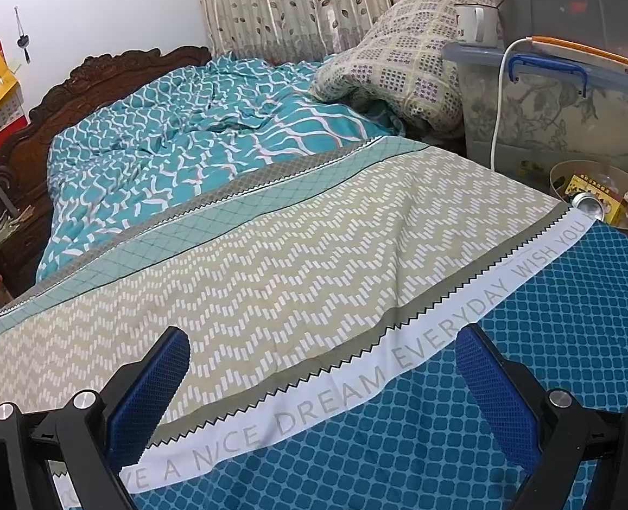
Measured point to point, the sheet seen at 387,363 and the surface at 460,79 are 23.5 inches apart.
The sheet seen at 387,363 sits 10.1 inches from the camera.
The camera is separated from the surface at 133,156 by 46.0 inches.
The camera sees the surface at 252,150 at a depth of 32.3 inches.
distance from the surface at 499,31 to the surface at 148,343 is roughly 30.3 inches
The camera sees the surface at 148,343 at a depth of 13.2 inches.
